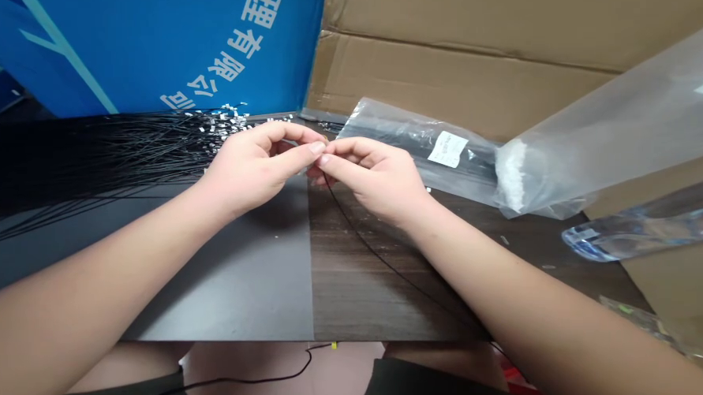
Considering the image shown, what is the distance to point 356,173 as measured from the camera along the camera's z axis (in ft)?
0.754

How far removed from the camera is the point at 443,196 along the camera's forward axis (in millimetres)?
413

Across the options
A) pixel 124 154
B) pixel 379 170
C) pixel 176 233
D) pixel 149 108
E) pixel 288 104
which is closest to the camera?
pixel 176 233

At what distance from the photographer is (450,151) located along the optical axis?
0.460 meters

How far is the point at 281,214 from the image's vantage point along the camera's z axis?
0.303m

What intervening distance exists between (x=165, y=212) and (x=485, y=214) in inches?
15.78

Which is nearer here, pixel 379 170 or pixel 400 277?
pixel 379 170

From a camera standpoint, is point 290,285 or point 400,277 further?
point 400,277

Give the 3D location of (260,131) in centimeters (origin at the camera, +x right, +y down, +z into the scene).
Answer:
(-7.7, -7.5, 19.8)

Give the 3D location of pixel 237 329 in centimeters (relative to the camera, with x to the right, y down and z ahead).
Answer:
(-9.9, 15.0, 20.9)

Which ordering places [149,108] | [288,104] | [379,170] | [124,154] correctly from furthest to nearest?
[288,104], [149,108], [124,154], [379,170]

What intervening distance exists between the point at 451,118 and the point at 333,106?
7.99 inches

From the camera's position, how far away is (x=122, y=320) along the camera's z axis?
6.31 inches

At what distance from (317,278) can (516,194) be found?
0.314m

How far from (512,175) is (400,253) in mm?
241

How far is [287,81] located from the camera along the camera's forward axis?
15.71 inches

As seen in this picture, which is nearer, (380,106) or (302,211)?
(302,211)

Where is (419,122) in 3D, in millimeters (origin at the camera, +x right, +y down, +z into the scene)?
(110, -168, 449)

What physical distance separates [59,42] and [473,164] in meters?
0.615

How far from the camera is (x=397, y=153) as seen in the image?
0.244m

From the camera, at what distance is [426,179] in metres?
0.421

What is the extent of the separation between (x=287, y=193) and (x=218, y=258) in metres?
0.135

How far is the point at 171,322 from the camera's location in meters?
0.196
